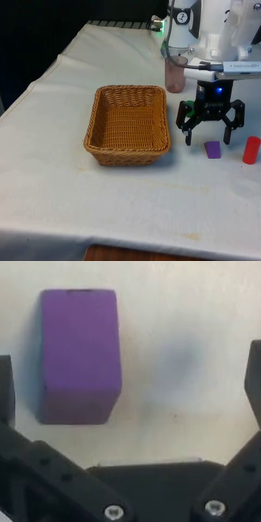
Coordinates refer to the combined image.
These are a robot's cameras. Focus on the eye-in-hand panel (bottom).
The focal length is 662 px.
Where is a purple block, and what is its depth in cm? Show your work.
Pixel: (81, 353)
Edges: (78, 289), (78, 424)
Span in pixels = 424 - 289 = 135 px
Physical span ≈ 5.4 cm
Distance = focal length * physical span / span in pixels = 662 * 5.4 / 135 = 26.5 cm
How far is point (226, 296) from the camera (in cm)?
25.9
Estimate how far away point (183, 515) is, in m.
0.14
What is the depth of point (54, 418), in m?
0.27
